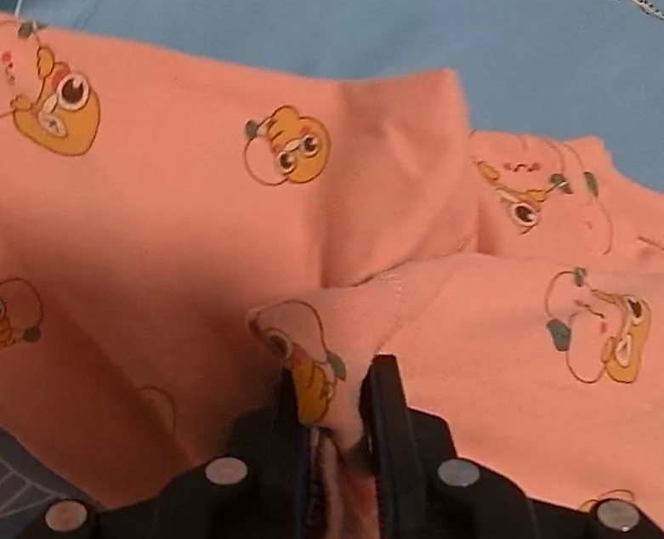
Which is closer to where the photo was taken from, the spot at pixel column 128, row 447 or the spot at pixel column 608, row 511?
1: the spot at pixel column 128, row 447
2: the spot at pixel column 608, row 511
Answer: 2
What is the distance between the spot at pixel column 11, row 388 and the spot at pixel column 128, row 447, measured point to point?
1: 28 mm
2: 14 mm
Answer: 1
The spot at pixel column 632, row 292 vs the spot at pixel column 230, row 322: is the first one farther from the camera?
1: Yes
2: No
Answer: 1
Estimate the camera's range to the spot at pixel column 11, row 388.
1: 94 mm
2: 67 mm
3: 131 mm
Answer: 1
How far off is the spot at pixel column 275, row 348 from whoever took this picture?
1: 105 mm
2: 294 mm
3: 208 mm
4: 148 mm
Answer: 1
